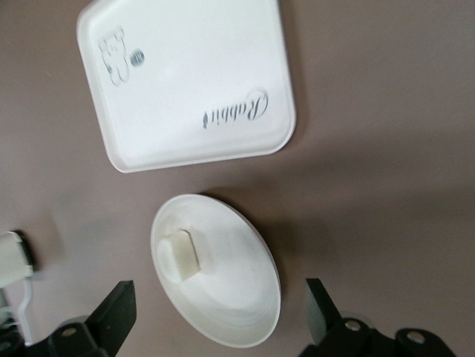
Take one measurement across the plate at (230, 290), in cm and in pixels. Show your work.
Actual size ≈ 19.7 cm
Edges: (170, 200), (263, 340)
Size in the image = sqrt((263 - 170)^2 + (340 - 200)^2) = 168 px
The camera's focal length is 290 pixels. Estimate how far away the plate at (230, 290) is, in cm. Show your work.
Depth = focal length * actual size / size in the image = 290 * 19.7 / 168 = 34.0 cm
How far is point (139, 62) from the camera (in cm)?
35.8
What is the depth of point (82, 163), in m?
0.51
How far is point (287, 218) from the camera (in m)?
0.30
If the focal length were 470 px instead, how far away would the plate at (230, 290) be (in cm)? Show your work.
Depth = focal length * actual size / size in the image = 470 * 19.7 / 168 = 55.1 cm
